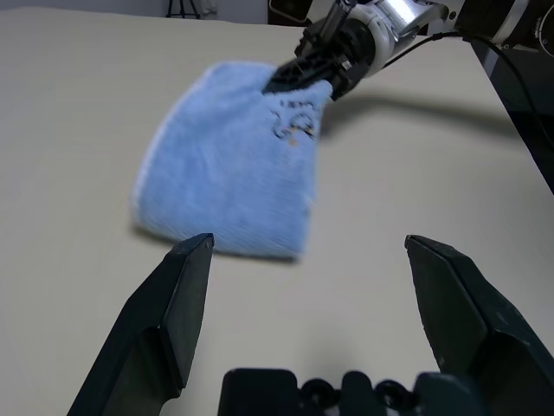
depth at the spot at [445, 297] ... 91 mm.
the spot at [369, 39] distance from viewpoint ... 312 mm.
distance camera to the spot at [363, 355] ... 182 mm.
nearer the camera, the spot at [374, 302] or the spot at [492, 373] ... The spot at [492, 373].
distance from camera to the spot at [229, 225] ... 232 mm.
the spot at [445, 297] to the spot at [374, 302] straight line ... 121 mm.
